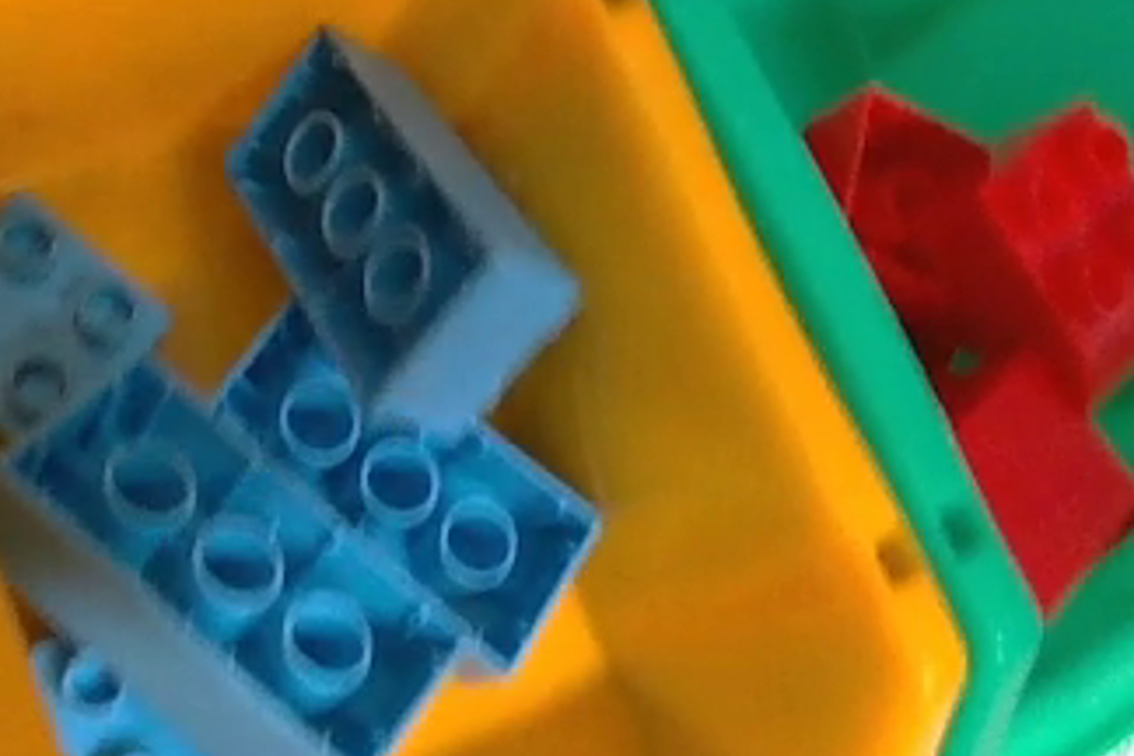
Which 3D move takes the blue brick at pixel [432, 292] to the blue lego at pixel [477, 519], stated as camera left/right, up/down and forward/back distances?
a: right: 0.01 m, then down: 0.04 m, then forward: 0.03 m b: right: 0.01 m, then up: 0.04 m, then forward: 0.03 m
a: right: 0.01 m, then down: 0.04 m, then forward: 0.03 m
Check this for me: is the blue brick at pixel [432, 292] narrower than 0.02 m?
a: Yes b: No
b: No
